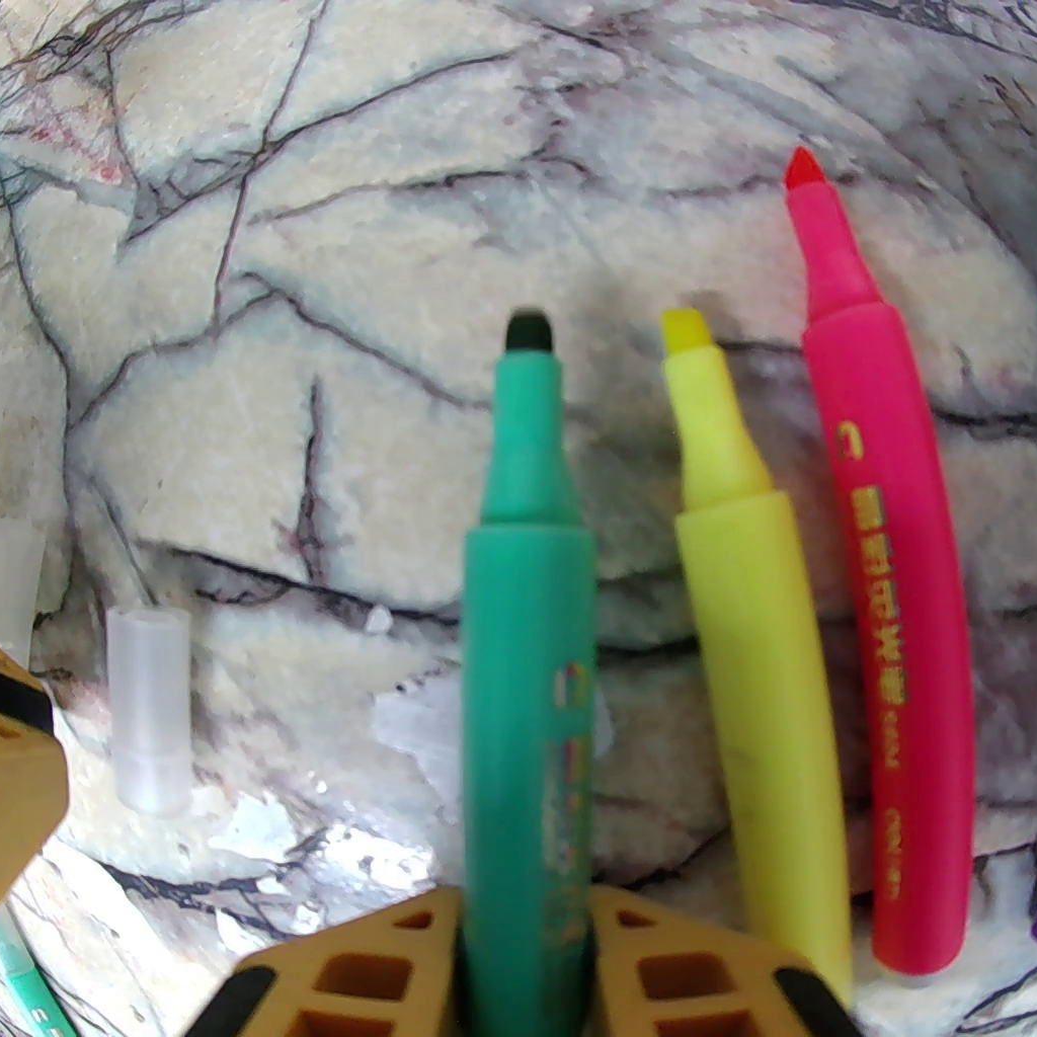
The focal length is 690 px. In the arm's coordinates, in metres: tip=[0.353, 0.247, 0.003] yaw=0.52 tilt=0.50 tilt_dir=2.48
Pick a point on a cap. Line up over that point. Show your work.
Cap: at (145, 639)
Where the gripper would land: (544, 862)
Error right in the image ~ -0.073 m
Error up in the image ~ 0.029 m
Image right, in the arm's axes = (cos(yaw), sin(yaw)) = (cos(0.52), sin(0.52)) = (0.868, 0.497)
Image up, in the arm's axes = (-sin(yaw), cos(yaw)) = (-0.497, 0.868)
Move = error right * image right + error up * image up = -0.073 * (0.868, 0.497) + 0.029 * (-0.497, 0.868) = (-0.078, -0.011) m
Target = tip + move = (0.353, 0.247) + (-0.078, -0.011) = (0.275, 0.236) m
Distance to move = sqrt((-0.078)**2 + (-0.011)**2) = 0.079 m
Already lined up (within 0.02 m)? 0.079 >= 0.02, so no
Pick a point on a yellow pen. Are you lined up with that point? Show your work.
Yellow pen: at (739, 542)
Where the gripper would land: (544, 862)
Error right in the image ~ 0.025 m
Error up in the image ~ 0.046 m
Image right, in the arm's axes = (cos(yaw), sin(yaw)) = (cos(0.52), sin(0.52)) = (0.868, 0.497)
Image up, in the arm's axes = (-sin(yaw), cos(yaw)) = (-0.497, 0.868)
Move = error right * image right + error up * image up = 0.025 * (0.868, 0.497) + 0.046 * (-0.497, 0.868) = (-0.001, 0.052) m
Target = tip + move = (0.353, 0.247) + (-0.001, 0.052) = (0.352, 0.299) m
Distance to move = sqrt((-0.001)**2 + 0.052**2) = 0.052 m
Lined up (within 0.02 m)? 0.052 >= 0.02, so no
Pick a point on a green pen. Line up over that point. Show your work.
Green pen: at (533, 559)
Where the gripper would land: (544, 862)
Error right in the image ~ 0.004 m
Error up in the image ~ 0.046 m
Image right, in the arm's axes = (cos(yaw), sin(yaw)) = (cos(0.52), sin(0.52)) = (0.868, 0.497)
Image up, in the arm's axes = (-sin(yaw), cos(yaw)) = (-0.497, 0.868)
Move = error right * image right + error up * image up = 0.004 * (0.868, 0.497) + 0.046 * (-0.497, 0.868) = (-0.019, 0.042) m
Target = tip + move = (0.353, 0.247) + (-0.019, 0.042) = (0.334, 0.289) m
Distance to move = sqrt((-0.019)**2 + 0.042**2) = 0.046 m
Already lined up (within 0.02 m)? 0.046 >= 0.02, so no
